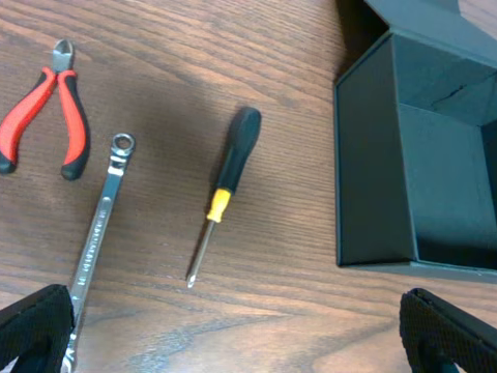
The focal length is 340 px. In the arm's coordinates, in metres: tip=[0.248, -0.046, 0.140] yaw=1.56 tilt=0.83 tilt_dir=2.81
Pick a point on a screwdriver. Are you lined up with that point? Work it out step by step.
Screwdriver: at (230, 155)
Where the gripper would land if lowered vertically: (163, 301)
Error right in the picture ≈ 0.042 m
Error up in the picture ≈ 0.108 m
Picture right, in the arm's axes = (cos(yaw), sin(yaw)) = (cos(1.56), sin(1.56)) = (0.011, 1.000)
Picture up, in the arm's axes = (-sin(yaw), cos(yaw)) = (-1.000, 0.011)
Move = error right · picture right + error up · picture up = 0.042 · (0.011, 1.000) + 0.108 · (-1.000, 0.011) = (-0.108, 0.043) m
Target = tip + move = (0.248, -0.046) + (-0.108, 0.043) = (0.140, -0.003) m
Distance to move = √((-0.108)² + 0.043²) = 0.116 m
Lined up (within 0.02 m)? 0.116 ≥ 0.02, so no
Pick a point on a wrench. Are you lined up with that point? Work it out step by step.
Wrench: at (100, 233)
Where the gripper would land if lowered vertically: (163, 301)
Error right in the picture ≈ -0.045 m
Error up in the picture ≈ 0.044 m
Picture right, in the arm's axes = (cos(yaw), sin(yaw)) = (cos(1.56), sin(1.56)) = (0.011, 1.000)
Picture up, in the arm's axes = (-sin(yaw), cos(yaw)) = (-1.000, 0.011)
Move = error right · picture right + error up · picture up = -0.045 · (0.011, 1.000) + 0.044 · (-1.000, 0.011) = (-0.044, -0.045) m
Target = tip + move = (0.248, -0.046) + (-0.044, -0.045) = (0.204, -0.091) m
Distance to move = √((-0.044)² + (-0.045)²) = 0.063 m
Lined up (within 0.02 m)? 0.063 ≥ 0.02, so no
